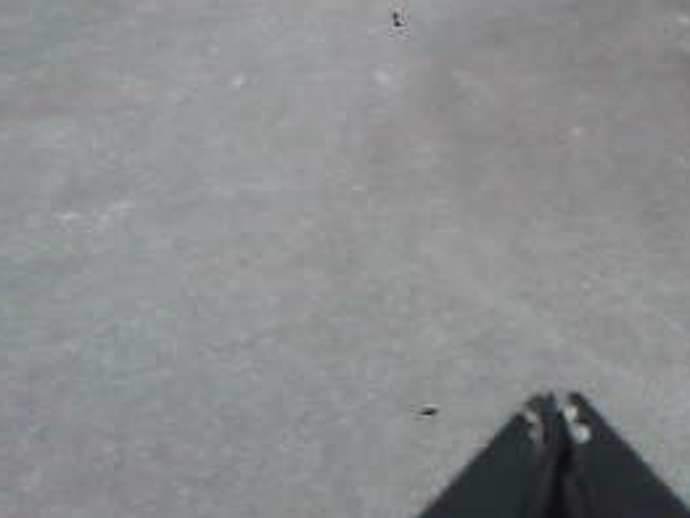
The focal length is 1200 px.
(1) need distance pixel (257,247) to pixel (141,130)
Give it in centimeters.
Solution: 10 centimeters
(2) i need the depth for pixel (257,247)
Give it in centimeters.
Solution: 39 centimeters
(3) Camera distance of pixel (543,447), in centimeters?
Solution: 11 centimeters
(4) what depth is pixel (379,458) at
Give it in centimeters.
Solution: 31 centimeters
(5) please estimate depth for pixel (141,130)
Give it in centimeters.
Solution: 47 centimeters
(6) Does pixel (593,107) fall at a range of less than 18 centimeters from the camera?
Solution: no
